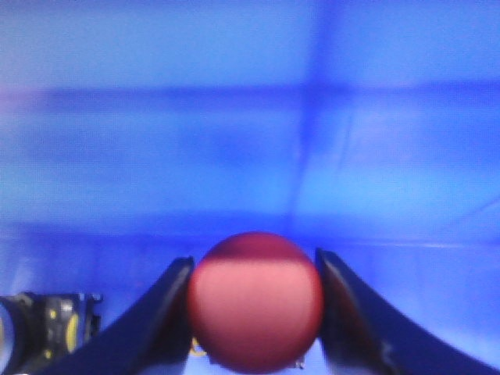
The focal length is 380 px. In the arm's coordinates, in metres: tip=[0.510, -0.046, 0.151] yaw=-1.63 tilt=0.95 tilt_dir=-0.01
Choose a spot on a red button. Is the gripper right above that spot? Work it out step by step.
Red button: at (255, 300)
Where the gripper would land: (255, 283)
Gap right in the image ≈ 0.002 m
Gap up in the image ≈ -0.010 m
Image right, in the arm's axes = (cos(yaw), sin(yaw)) = (cos(-1.63), sin(-1.63)) = (-0.059, -0.998)
Image up, in the arm's axes = (-sin(yaw), cos(yaw)) = (0.998, -0.059)
Move = gap right · image right + gap up · image up = 0.002 · (-0.059, -0.998) + (-0.010) · (0.998, -0.059) = (-0.010, -0.001) m
Goal = tip + move = (0.510, -0.046) + (-0.010, -0.001) = (0.500, -0.047) m
Distance to move = √((-0.010)² + (-0.001)²) = 0.010 m
Lined up (within 0.02 m)? 0.010 < 0.02, so yes
